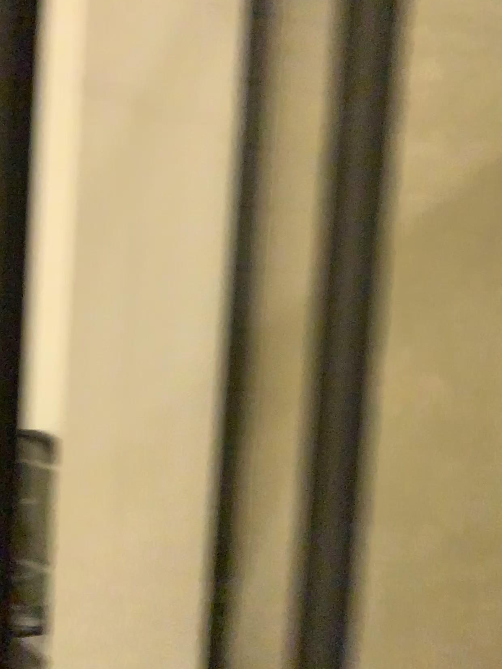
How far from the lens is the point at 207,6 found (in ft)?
4.44

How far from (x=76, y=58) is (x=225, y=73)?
1.11 m

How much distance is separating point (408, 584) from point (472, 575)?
0.32ft

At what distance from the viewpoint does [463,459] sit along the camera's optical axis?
2.83 ft

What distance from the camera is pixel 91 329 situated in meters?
1.52

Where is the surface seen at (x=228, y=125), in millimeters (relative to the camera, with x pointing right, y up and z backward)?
(-46, 427, -1314)

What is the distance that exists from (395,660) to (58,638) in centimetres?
101

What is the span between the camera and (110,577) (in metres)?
1.61

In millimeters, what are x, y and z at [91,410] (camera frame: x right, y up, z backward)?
(-371, -178, -1529)

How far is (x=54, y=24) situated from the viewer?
226 centimetres

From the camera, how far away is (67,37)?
7.36ft

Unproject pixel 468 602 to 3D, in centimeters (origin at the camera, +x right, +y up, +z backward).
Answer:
(31, -38, -94)

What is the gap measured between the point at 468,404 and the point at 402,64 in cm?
42

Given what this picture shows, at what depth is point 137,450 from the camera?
1491 millimetres

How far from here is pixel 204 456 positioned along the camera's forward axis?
136cm

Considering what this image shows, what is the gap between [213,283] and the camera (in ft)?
4.38
